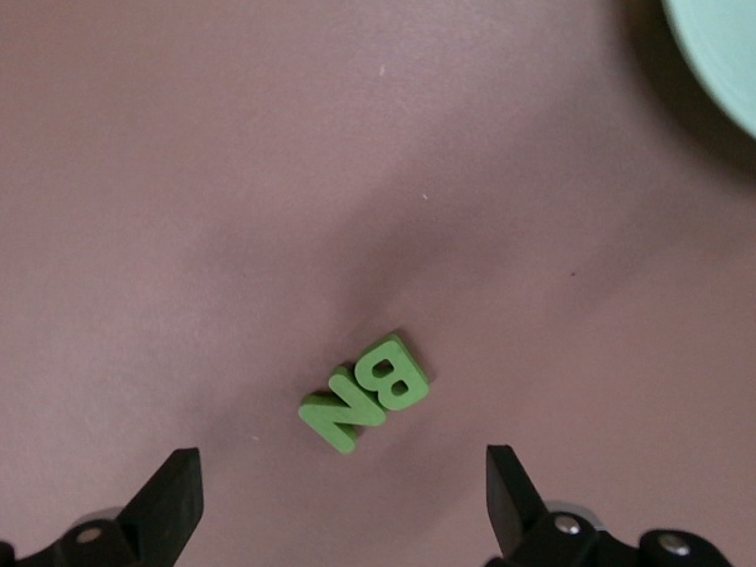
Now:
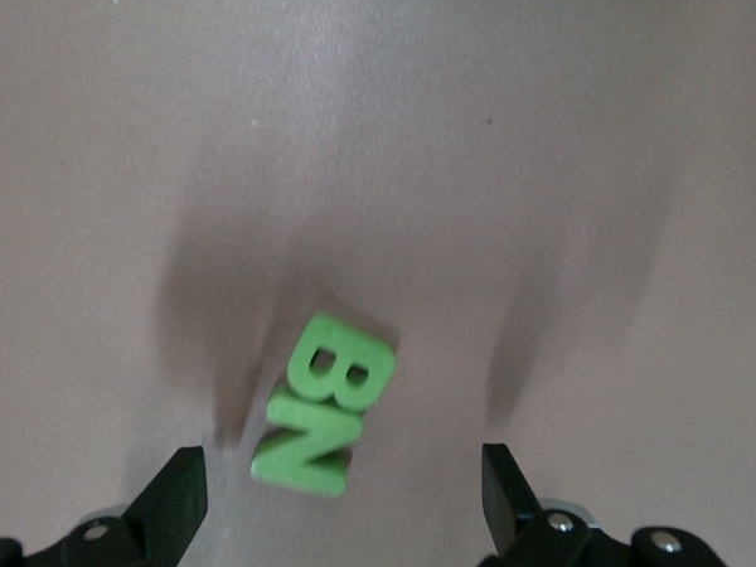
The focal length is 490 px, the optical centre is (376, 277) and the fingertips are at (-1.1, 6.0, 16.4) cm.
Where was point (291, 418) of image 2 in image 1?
[342, 392]
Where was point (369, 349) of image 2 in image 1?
[415, 376]
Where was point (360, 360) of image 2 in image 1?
[406, 380]
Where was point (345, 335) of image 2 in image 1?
[405, 361]
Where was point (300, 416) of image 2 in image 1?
[349, 394]
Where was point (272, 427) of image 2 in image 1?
[324, 389]
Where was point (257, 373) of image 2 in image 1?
[334, 351]
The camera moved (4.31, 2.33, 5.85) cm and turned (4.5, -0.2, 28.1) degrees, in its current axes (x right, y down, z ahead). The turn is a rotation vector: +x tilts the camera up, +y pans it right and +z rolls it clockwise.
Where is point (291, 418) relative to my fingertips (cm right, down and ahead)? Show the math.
Same point in image 1: (342, 392)
Lens distortion: small
With the camera's turn undone = (342, 392) rotated by (-4.5, 0.2, -28.1) degrees = (412, 434)
Disparity in x = 412 − 291 = 121 px
Pixels from centre = 412 − 376 = 36 px
Depth = (focal length × move right − pixels from centre × move ahead) ÷ disparity = (490 × 4.31 − 36 × 5.85) ÷ 121 = (2111.9 − 210.6) ÷ 121 = 1901.3 ÷ 121 = 15.7 cm
Right of the camera = (x − centre x) × depth ÷ focal length = (291 − 376) × 15.7 ÷ 490 = -2.7 cm
Down from the camera = (y − centre y) × depth ÷ focal length = (418 − 277) × 15.7 ÷ 490 = 4.5 cm
From the fingertips = (right, down, depth) − fingertips = (-2.7, 4.5, 15.7) − (-1.1, 6.0, 16.4) = (-1.6, -1.5, -0.7) cm
Between the fingers? maybe
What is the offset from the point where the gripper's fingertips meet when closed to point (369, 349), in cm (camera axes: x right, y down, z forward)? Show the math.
Same point in image 1: (415, 376)
Lens distortion: small
With the camera's turn undone = (415, 376) rotated by (-4.5, 0.2, -28.1) degrees = (469, 384)
Disparity in x = 469 − 369 = 100 px
Pixels from centre = 469 − 376 = 93 px
Depth = (focal length × move right − pixels from centre × move ahead) ÷ disparity = (490 × 4.31 − 93 × 5.85) ÷ 100 = (2111.9 − 544.05) ÷ 100 = 1567.85 ÷ 100 = 15.7 cm
Right of the camera = (x − centre x) × depth ÷ focal length = (369 − 376) × 15.7 ÷ 490 = -0.2 cm
Down from the camera = (y − centre y) × depth ÷ focal length = (349 − 277) × 15.7 ÷ 490 = 2.3 cm
From the fingertips = (right, down, depth) − fingertips = (-0.2, 2.3, 15.7) − (-1.1, 6.0, 16.4) = (0.9, -3.7, -0.7) cm
Between the fingers? no
